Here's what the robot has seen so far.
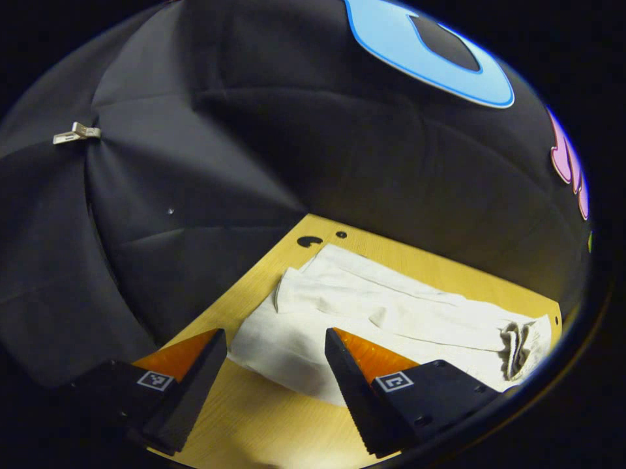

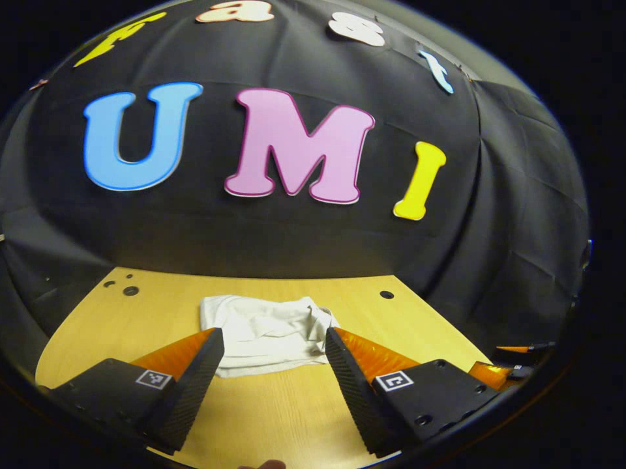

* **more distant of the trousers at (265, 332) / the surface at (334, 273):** surface at (334, 273)
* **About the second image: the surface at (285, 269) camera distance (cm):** 65
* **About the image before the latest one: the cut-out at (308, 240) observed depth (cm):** 38
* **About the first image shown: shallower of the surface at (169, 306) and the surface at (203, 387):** surface at (203, 387)
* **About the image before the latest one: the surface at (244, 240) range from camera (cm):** 48
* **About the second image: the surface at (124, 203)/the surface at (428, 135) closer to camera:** surface at (124, 203)
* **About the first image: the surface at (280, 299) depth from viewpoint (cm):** 22
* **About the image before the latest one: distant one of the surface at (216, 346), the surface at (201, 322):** surface at (201, 322)
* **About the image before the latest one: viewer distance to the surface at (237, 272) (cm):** 50
